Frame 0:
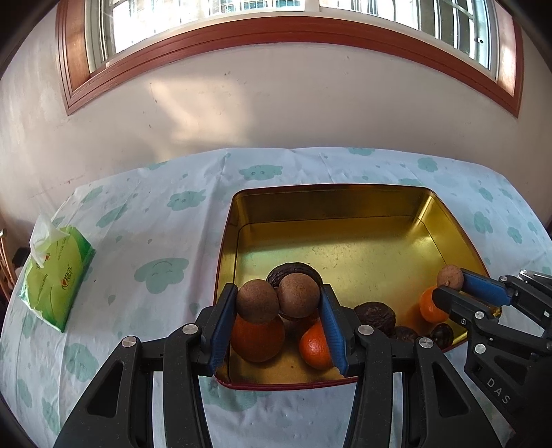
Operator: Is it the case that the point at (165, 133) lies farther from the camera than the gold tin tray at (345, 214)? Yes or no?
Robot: Yes.
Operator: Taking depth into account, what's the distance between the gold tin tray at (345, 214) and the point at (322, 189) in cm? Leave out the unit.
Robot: 4.7
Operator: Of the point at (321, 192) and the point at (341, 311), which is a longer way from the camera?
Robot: point at (321, 192)
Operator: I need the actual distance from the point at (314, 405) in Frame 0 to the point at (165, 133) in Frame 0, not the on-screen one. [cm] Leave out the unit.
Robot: 61.4
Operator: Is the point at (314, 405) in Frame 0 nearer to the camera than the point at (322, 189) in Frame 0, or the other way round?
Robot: point at (314, 405) in Frame 0
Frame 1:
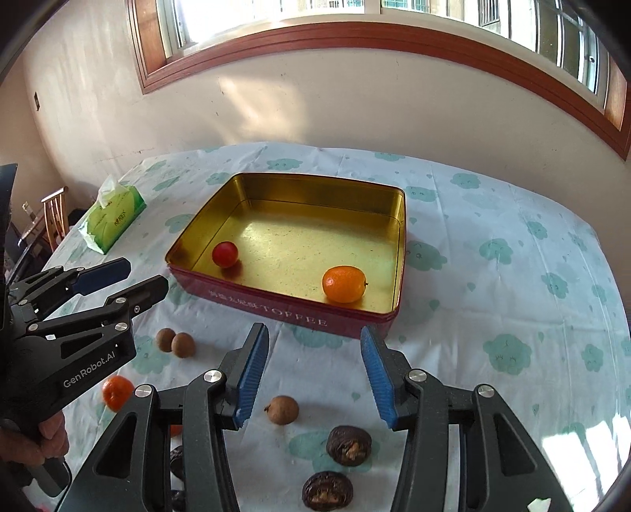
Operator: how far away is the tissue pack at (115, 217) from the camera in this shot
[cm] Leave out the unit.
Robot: 31.8
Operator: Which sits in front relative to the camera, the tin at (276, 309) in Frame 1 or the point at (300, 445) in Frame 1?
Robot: point at (300, 445) in Frame 1
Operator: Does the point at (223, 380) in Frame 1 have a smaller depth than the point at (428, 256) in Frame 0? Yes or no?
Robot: Yes.
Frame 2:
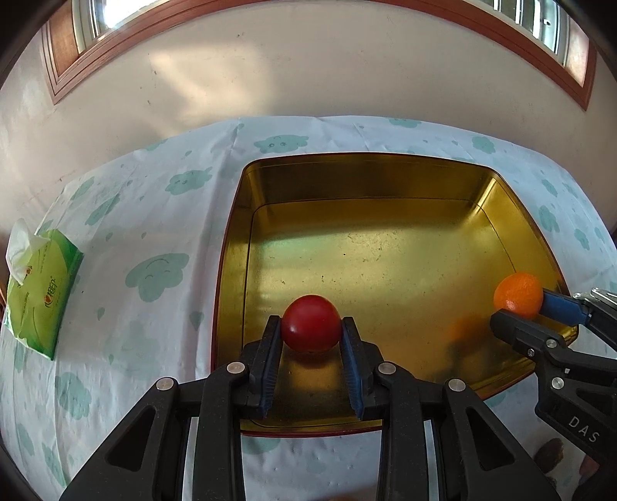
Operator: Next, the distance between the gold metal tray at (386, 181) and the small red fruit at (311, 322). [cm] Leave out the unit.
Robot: 14.6
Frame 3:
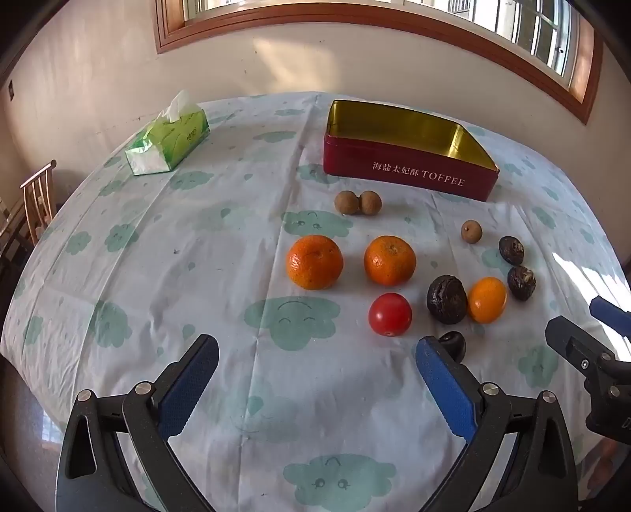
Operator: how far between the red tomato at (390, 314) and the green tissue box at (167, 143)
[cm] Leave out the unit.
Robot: 36.0
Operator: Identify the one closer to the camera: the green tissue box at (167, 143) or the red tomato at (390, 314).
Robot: red tomato
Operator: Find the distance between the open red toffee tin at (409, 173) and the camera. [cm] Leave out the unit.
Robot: 26.0
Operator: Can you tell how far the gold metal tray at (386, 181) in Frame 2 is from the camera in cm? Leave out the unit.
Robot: 19.2
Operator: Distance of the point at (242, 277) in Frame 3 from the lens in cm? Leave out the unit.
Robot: 19.5
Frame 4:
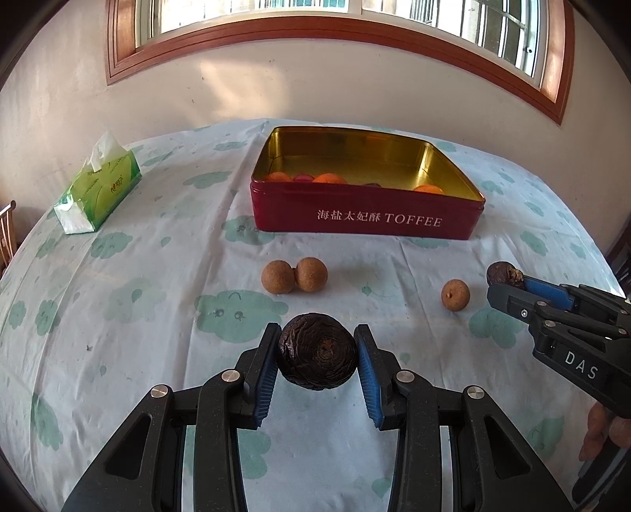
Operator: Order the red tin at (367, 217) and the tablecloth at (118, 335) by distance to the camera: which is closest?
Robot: tablecloth
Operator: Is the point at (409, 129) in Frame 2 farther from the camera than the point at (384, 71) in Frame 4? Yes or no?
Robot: No.
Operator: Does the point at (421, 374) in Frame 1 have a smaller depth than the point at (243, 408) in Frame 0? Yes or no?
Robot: Yes.
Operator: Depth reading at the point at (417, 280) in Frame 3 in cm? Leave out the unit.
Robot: 19.4
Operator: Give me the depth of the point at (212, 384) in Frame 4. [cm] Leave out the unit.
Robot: 6.7
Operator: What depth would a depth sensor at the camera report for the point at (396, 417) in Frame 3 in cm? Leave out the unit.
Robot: 13.2
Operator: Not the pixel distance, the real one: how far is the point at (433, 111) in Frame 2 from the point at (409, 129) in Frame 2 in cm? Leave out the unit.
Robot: 19.2
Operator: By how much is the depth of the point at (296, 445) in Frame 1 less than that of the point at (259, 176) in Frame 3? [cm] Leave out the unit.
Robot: 12.0
